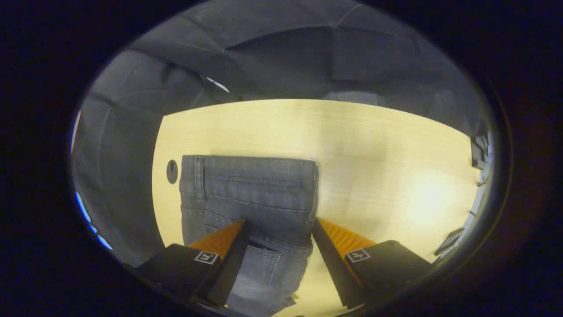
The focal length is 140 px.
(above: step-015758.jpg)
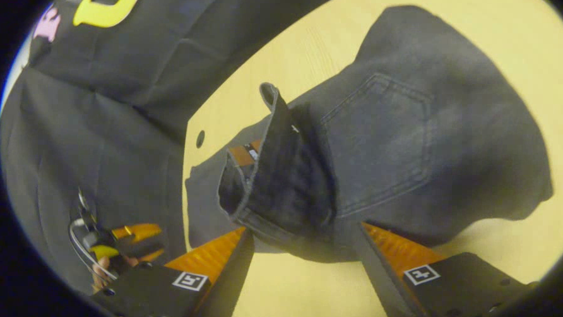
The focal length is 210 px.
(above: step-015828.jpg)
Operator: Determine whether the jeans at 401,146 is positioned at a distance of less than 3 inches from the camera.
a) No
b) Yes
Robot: a
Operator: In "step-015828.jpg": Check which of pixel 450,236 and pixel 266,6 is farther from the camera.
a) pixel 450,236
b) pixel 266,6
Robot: b
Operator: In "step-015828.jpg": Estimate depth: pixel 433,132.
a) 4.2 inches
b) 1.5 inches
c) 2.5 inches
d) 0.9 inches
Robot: a
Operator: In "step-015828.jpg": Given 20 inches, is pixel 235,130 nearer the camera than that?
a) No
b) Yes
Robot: b
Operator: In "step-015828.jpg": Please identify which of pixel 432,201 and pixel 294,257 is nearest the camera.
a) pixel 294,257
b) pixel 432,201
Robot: b
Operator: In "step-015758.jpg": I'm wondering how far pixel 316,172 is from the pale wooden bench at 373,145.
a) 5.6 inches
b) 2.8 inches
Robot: b
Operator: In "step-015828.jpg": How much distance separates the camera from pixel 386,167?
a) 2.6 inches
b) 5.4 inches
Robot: b
